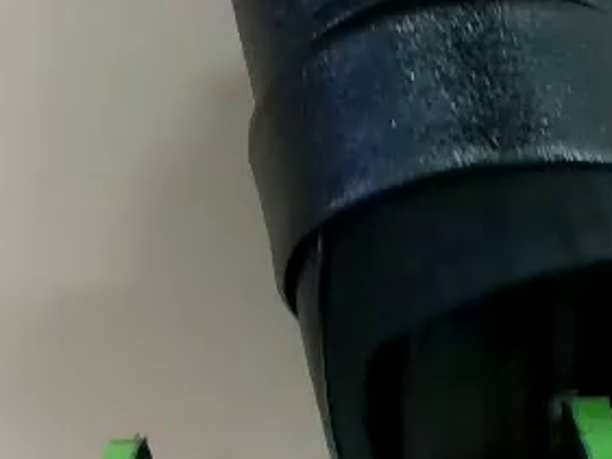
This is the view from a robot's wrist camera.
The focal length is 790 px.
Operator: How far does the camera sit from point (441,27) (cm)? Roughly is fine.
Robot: 10 cm
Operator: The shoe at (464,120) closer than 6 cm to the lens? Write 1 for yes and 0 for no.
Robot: 0
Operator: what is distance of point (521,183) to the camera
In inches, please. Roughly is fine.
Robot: 4 in
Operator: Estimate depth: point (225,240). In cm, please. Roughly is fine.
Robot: 19 cm
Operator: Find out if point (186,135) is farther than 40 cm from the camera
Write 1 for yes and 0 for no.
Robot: 0
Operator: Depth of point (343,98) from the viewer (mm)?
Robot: 106 mm
